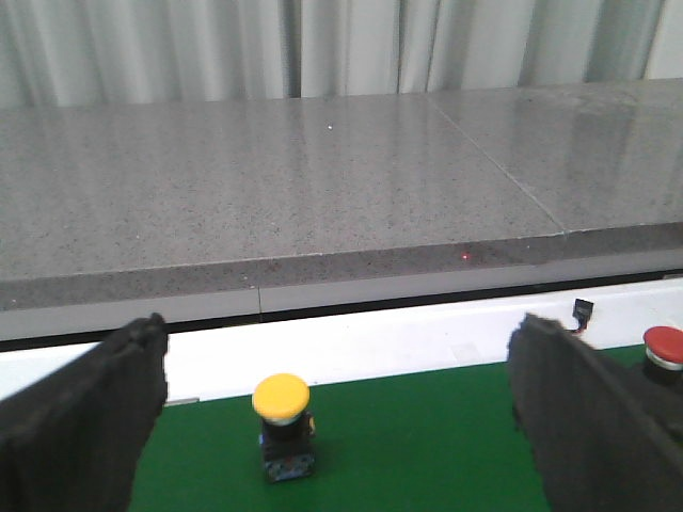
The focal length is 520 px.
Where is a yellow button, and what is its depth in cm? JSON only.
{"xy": [281, 397], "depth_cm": 35.3}
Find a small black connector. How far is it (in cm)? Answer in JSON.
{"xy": [582, 314], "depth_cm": 64.0}
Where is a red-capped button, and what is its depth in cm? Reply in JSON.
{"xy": [663, 340], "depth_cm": 40.3}
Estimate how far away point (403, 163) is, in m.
0.826
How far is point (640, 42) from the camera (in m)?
1.234
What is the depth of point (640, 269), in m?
0.709
